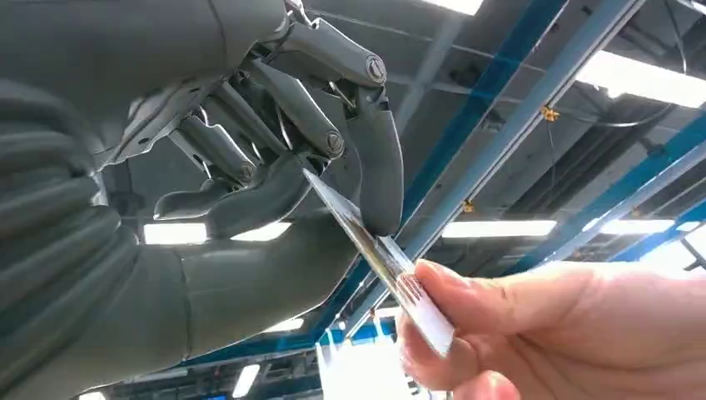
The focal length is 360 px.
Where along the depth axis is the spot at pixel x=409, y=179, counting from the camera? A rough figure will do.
It's roughly 2.92 meters from the lens.
